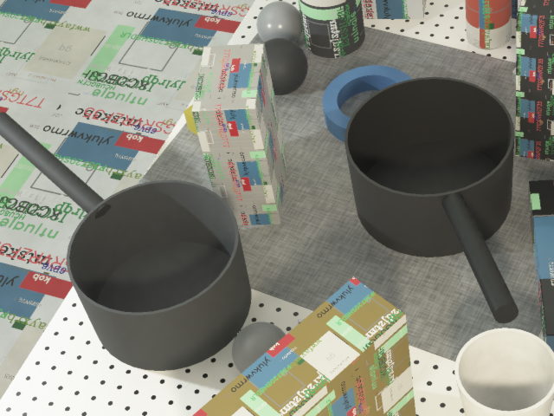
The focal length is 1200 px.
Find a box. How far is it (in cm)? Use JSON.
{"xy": [241, 132], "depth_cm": 118.5}
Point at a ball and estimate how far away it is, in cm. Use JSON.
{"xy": [286, 65], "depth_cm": 137.2}
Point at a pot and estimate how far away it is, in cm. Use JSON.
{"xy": [151, 264], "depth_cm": 126.8}
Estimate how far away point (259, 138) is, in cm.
118.9
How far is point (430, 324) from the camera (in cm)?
117.1
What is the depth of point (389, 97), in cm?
127.3
